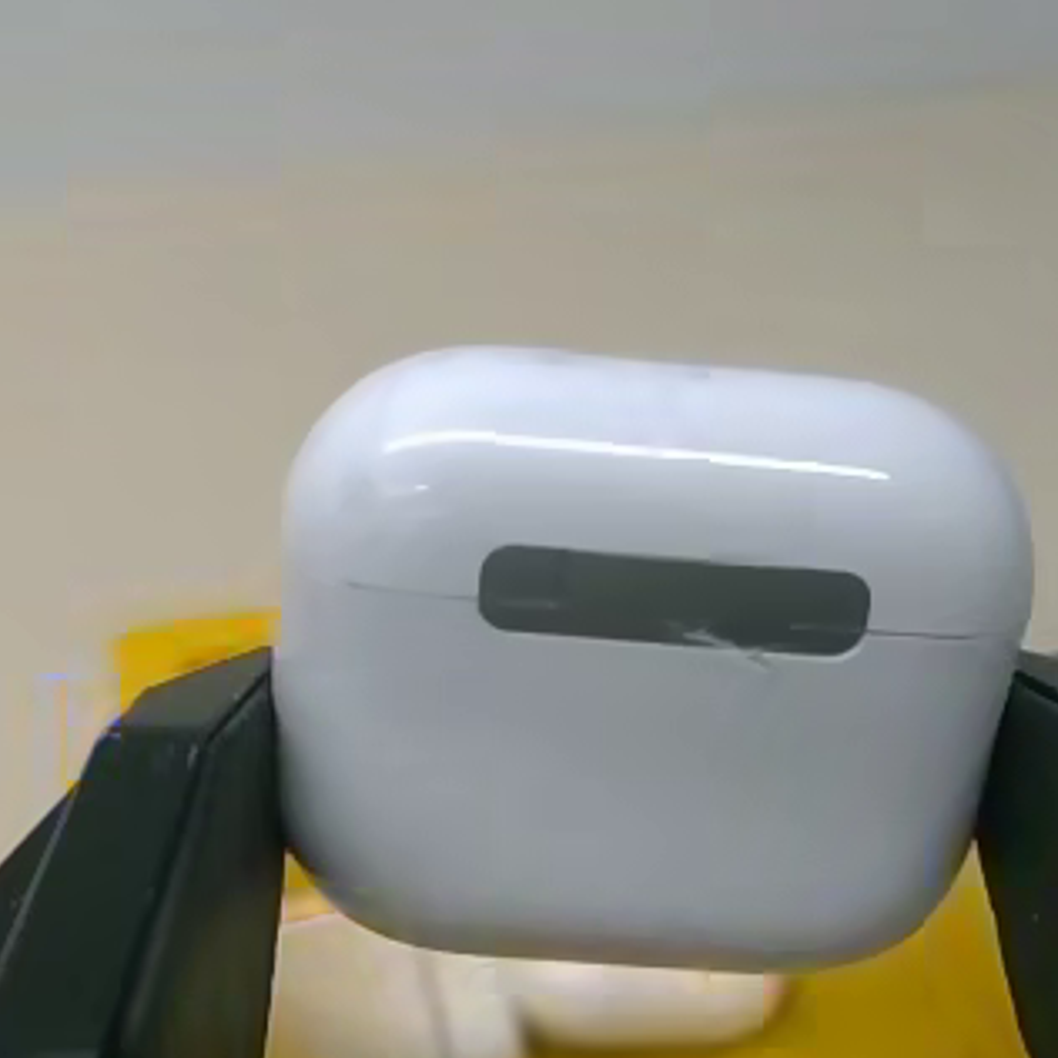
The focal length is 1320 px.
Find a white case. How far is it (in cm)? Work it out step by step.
Pixel: (587, 728)
Opposite edges: (279, 633), (1007, 689)
Apparent size = sqrt((1007 - 279)^2 + (689 - 633)^2) = 730 px
Actual size ≈ 4.8 cm
Depth = focal length * actual size / apparent size = 1320 * 4.8 / 730 = 8.7 cm
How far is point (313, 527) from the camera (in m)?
0.082
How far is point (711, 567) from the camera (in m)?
0.081
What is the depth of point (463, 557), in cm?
8.1
